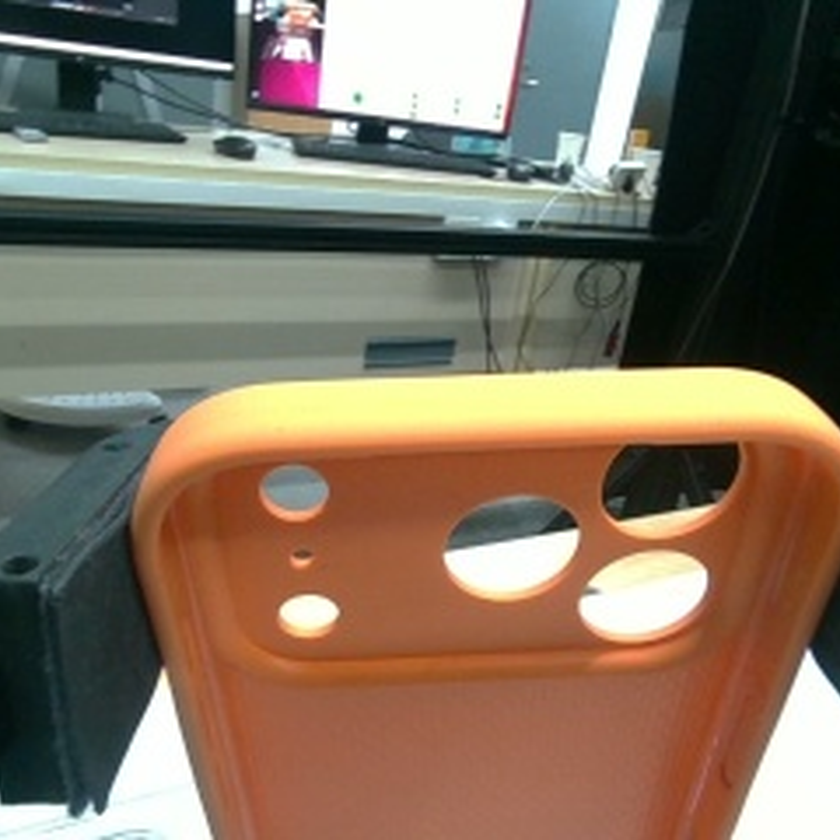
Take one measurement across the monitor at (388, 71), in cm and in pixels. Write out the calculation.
Real size ≈ 62.6 cm
Opposite edges: (250, 71), (516, 71)
Size in pixels = 516 - 250 = 266 px
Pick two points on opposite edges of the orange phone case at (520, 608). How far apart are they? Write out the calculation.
Real size ≈ 6.9 cm
Opposite edges: (154, 621), (822, 598)
Size in pixels = √((822 - 154)² + (621 - 598)²) = 668 px
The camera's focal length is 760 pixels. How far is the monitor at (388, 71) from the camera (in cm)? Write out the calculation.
Depth = focal length × real size / size in pixels = 760 × 62.6 / 266 = 178.9 cm
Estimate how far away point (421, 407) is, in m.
0.069
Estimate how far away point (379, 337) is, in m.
1.621
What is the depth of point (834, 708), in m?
0.451
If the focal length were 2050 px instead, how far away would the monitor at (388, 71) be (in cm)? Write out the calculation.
Depth = focal length × real size / size in pixels = 2050 × 62.6 / 266 = 482.4 cm
